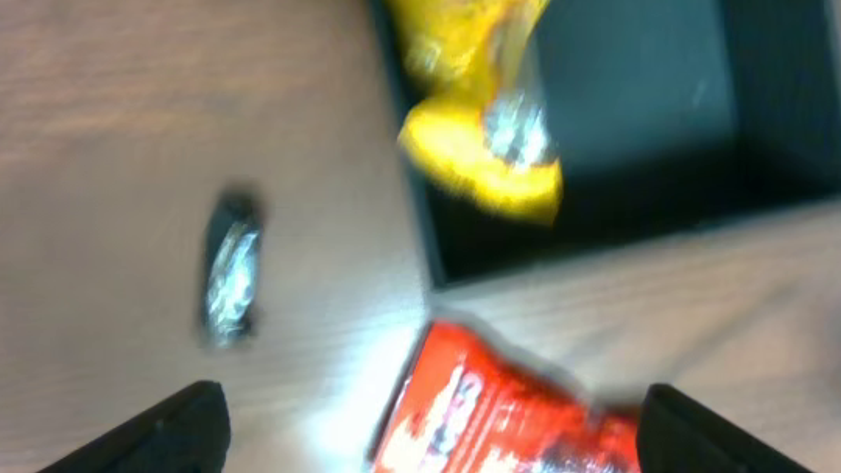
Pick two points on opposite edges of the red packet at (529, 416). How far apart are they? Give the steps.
Actual size ≈ 13.9 cm
Edges: (391, 416), (619, 416)
Size in pixels = 619 - 391 = 228 px
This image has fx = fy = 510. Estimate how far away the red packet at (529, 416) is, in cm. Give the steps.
Distance = focal length * actual size / size in pixels = 510 * 13.9 / 228 = 31.1 cm
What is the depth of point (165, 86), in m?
0.283
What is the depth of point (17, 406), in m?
0.296
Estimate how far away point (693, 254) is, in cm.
30.2
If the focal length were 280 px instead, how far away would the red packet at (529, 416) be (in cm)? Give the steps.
Distance = focal length * actual size / size in pixels = 280 * 13.9 / 228 = 17.1 cm
